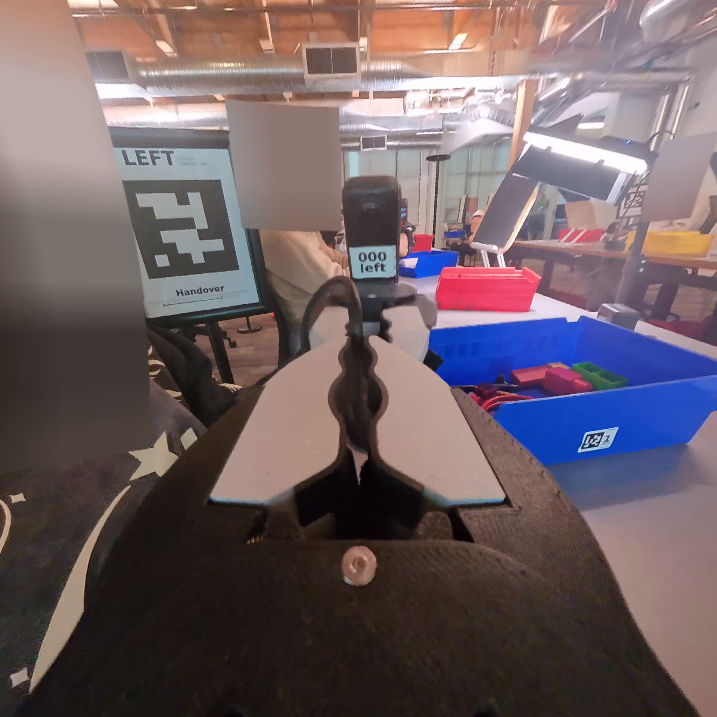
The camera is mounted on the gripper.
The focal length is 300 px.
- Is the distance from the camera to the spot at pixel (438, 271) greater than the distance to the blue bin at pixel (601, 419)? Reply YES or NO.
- YES.
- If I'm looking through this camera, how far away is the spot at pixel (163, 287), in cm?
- About 53.9 centimetres.
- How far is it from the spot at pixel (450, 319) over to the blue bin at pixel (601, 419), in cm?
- About 60.3 centimetres.
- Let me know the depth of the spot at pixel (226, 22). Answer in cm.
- About 364.9 centimetres.
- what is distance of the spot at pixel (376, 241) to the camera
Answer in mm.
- About 248 millimetres.
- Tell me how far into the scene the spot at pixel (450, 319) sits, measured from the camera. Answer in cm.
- About 88.6 centimetres.
